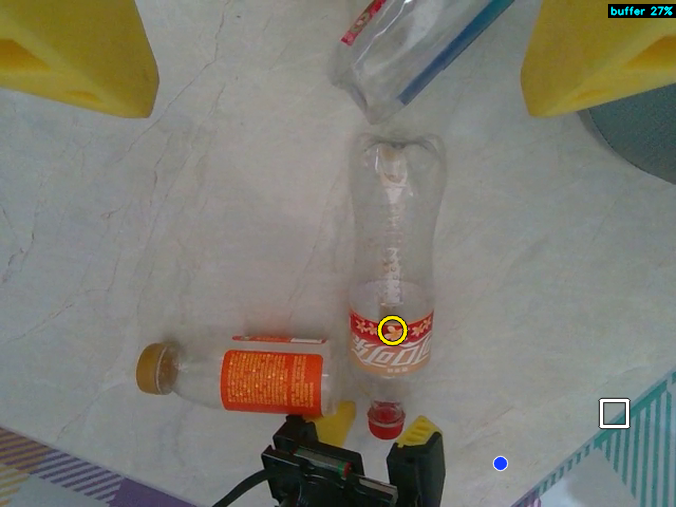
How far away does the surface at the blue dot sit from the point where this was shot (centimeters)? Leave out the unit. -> 41.5
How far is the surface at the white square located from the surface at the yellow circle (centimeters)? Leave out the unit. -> 26.8
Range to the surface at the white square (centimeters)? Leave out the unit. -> 38.9
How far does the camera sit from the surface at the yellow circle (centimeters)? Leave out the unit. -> 28.0
